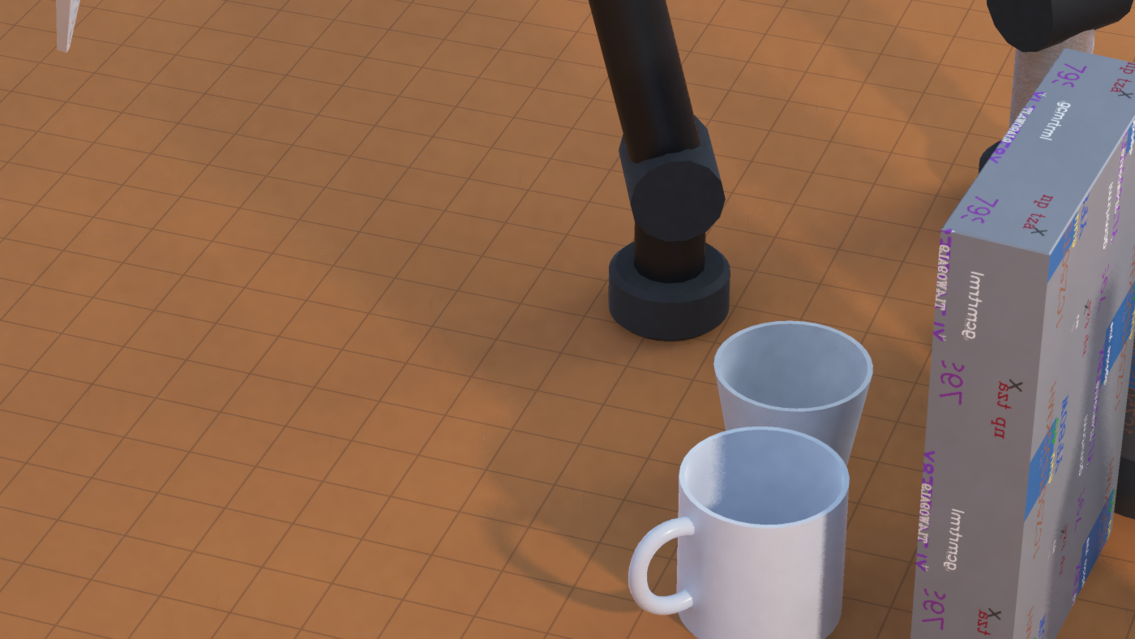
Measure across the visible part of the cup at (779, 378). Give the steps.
Physical span ≈ 9.1 cm
Opposite edges: (714, 359), (864, 404)
Span in the image = √((864 − 714)² + (404 − 359)²) = 157 px
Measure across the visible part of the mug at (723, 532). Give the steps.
Physical span ≈ 10.3 cm
Opposite edges: (653, 528), (844, 539)
Span in the image = √((844 − 653)² + (539 − 528)²) = 191 px
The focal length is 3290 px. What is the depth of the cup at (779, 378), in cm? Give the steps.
Distance from the camera = focal length × physical span / span in the image = 3290 × 9.1 / 157 = 190.7 cm
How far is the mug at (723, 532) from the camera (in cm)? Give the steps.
Distance from the camera = focal length × physical span / span in the image = 3290 × 10.3 / 191 = 177.4 cm
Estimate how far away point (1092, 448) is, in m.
1.755
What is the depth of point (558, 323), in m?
2.039
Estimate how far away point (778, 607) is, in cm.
175.4
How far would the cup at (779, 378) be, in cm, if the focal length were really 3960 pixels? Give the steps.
Distance from the camera = focal length × physical span / span in the image = 3960 × 9.1 / 157 = 229.5 cm
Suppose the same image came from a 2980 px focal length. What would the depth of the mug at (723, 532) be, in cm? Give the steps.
Distance from the camera = focal length × physical span / span in the image = 2980 × 10.3 / 191 = 160.7 cm
